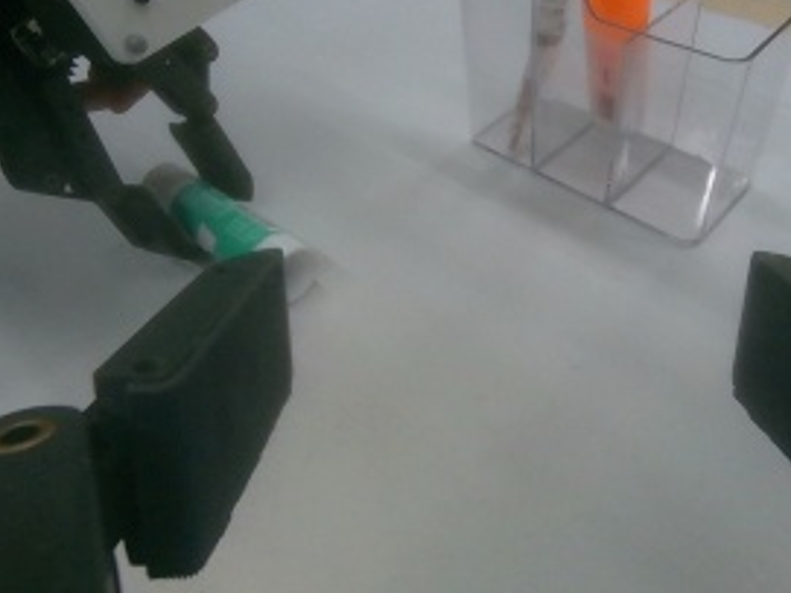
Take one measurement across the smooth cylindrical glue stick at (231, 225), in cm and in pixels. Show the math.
Actual size ~ 2.3 cm
Edges: (214, 253), (244, 206)
Size in the image = sqrt((244 - 214)**2 + (253 - 206)**2) = 56 px
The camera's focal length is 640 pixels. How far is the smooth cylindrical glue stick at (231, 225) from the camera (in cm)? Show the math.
Distance = focal length * actual size / size in the image = 640 * 2.3 / 56 = 26.3 cm
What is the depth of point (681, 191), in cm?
25.1
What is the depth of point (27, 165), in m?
0.216
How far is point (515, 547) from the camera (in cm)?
18.6
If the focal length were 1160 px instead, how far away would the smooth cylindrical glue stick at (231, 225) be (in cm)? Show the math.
Distance = focal length * actual size / size in the image = 1160 * 2.3 / 56 = 47.6 cm
